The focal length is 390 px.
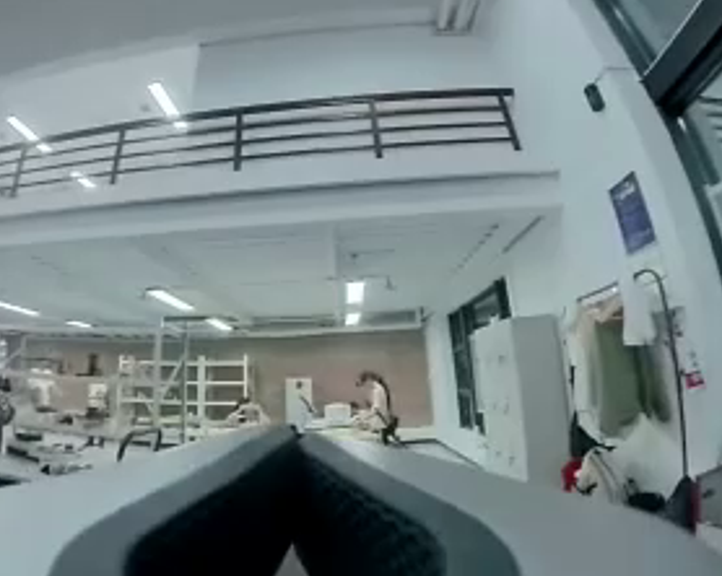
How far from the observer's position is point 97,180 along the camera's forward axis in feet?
10.843

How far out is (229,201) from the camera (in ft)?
9.768

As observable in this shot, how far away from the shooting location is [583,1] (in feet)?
7.712

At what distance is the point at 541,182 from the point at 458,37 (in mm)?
1978

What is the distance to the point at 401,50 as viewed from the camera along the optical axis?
3674mm

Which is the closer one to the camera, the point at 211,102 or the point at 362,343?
the point at 211,102

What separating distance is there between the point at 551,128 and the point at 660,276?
1539 millimetres

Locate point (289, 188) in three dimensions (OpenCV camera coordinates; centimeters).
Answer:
(-54.6, -77.4, 293.8)

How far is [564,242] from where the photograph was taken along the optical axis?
308.7 cm

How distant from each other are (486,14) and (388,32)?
1.073 m

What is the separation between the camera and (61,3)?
3.409 metres

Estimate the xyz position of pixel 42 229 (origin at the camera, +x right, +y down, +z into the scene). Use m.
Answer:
(-2.899, -0.481, 2.882)

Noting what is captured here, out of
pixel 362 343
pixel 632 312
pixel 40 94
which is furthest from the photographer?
pixel 362 343

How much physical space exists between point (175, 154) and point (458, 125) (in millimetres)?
2667

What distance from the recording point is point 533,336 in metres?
3.305

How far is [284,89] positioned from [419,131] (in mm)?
1392

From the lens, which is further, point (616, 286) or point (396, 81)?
point (396, 81)

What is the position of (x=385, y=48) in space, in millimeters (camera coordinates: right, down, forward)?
(319, -2491, 3683)

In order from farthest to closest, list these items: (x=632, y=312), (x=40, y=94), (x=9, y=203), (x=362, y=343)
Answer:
1. (x=362, y=343)
2. (x=40, y=94)
3. (x=9, y=203)
4. (x=632, y=312)

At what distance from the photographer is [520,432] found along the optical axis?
10.341 feet

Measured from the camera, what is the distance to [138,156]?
3.286 metres

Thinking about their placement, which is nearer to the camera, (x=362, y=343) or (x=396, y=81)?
(x=396, y=81)

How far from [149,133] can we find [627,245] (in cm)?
417.3
